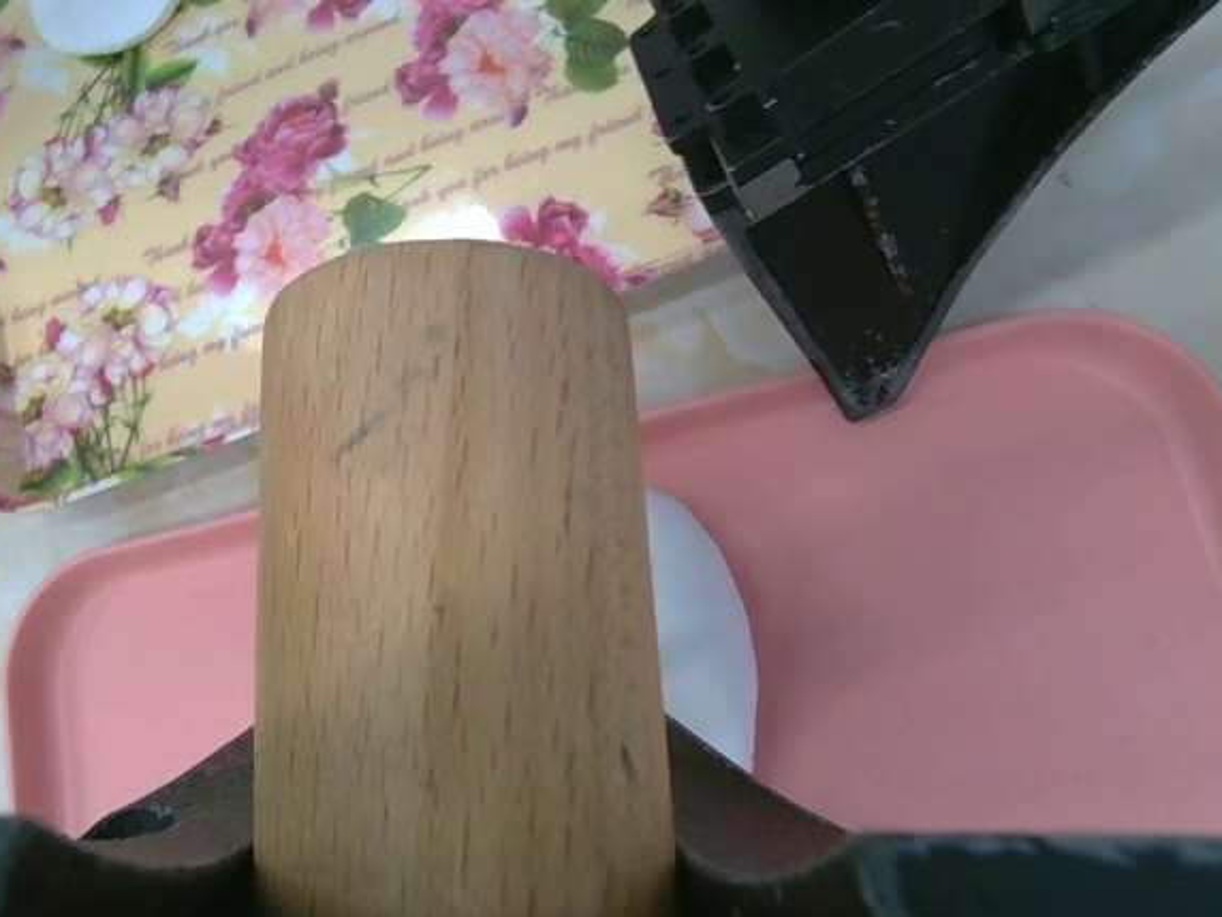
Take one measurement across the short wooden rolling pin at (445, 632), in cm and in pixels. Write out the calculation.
Real size ~ 3.4 cm
Opposite edges: (257, 632), (654, 632)
Size in the image = 654 - 257 = 397 px
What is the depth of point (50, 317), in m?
0.282
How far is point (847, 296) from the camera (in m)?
0.189
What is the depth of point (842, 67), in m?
0.131
